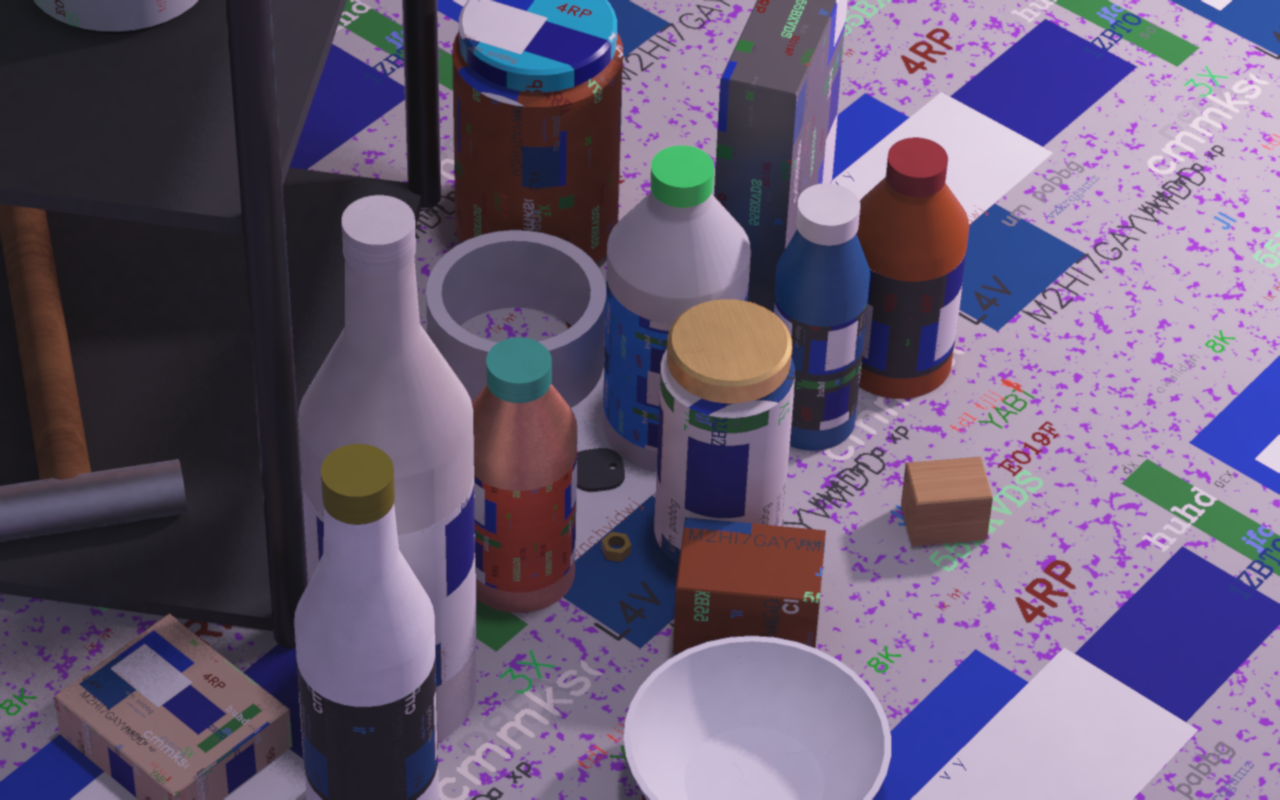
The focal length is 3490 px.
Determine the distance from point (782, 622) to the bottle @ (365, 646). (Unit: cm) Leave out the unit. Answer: 25
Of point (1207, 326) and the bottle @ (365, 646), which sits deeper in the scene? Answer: point (1207, 326)
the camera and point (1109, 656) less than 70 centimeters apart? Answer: No
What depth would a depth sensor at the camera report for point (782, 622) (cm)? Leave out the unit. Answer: 165
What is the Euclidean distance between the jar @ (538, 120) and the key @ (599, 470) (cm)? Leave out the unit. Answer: 18
